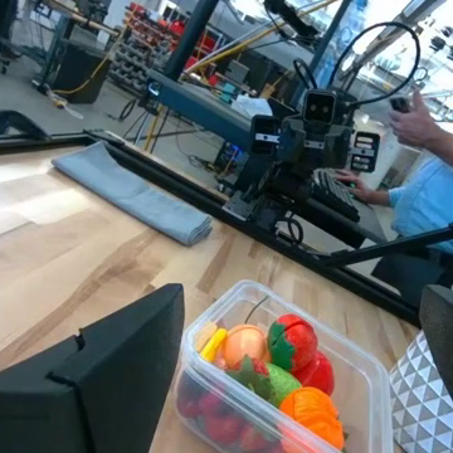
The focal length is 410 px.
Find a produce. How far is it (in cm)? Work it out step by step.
Location: (291, 335)
Endpoints: (278, 364), (304, 321)
Size in the image = sqrt((304 - 278)**2 + (364 - 321)**2) = 50 px
Actual size ~ 4.4 cm
Depth = focal length * actual size / size in the image = 410 * 4.4 / 50 = 36.1 cm
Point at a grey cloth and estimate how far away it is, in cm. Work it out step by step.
Location: (89, 165)
Endpoints: (75, 153), (203, 238)
Size in the image = sqrt((203 - 75)**2 + (238 - 153)**2) = 154 px
Actual size ~ 23.8 cm
Depth = focal length * actual size / size in the image = 410 * 23.8 / 154 = 63.4 cm
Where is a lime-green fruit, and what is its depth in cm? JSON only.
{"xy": [285, 383], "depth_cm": 32.5}
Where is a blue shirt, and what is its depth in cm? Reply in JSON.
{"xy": [444, 195], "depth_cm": 99.8}
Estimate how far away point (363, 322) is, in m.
0.634
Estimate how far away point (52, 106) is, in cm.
298.3
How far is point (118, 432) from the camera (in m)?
0.070
